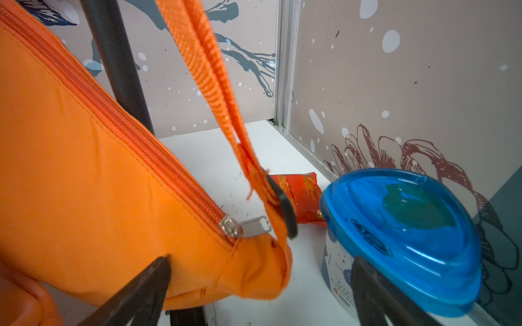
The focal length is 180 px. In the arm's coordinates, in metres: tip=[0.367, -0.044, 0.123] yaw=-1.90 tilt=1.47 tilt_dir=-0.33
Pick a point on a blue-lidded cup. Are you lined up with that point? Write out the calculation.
Blue-lidded cup: pixel (397, 220)
Spot straight below the gripper: (260, 265)
Error right in the picture ~ 0.107 m
Error up in the picture ~ 0.045 m
Picture right, in the arm's axes = (cos(yaw), sin(yaw)) = (cos(-1.90), sin(-1.90)) = (-0.323, -0.946)
Picture up, in the arm's axes = (-sin(yaw), cos(yaw)) = (0.946, -0.323)
Move = error right * picture right + error up * picture up = 0.107 * (-0.323, -0.946) + 0.045 * (0.946, -0.323) = (0.008, -0.116) m
New position = tip + move = (0.367, -0.044) + (0.008, -0.116) = (0.375, -0.160) m
Distance to move = sqrt(0.008**2 + (-0.116)**2) = 0.116 m
Lined up (within 0.02 m)? 0.116 >= 0.02, so no
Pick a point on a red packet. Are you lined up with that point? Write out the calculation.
Red packet: pixel (300, 187)
Spot straight below the gripper: (260, 265)
Error right in the picture ~ 0.057 m
Error up in the picture ~ 0.155 m
Picture right, in the arm's axes = (cos(yaw), sin(yaw)) = (cos(-1.90), sin(-1.90)) = (-0.323, -0.946)
Picture up, in the arm's axes = (-sin(yaw), cos(yaw)) = (0.946, -0.323)
Move = error right * picture right + error up * picture up = 0.057 * (-0.323, -0.946) + 0.155 * (0.946, -0.323) = (0.128, -0.104) m
New position = tip + move = (0.367, -0.044) + (0.128, -0.104) = (0.495, -0.148) m
Distance to move = sqrt(0.128**2 + (-0.104)**2) = 0.165 m
Lined up (within 0.02 m)? 0.165 >= 0.02, so no
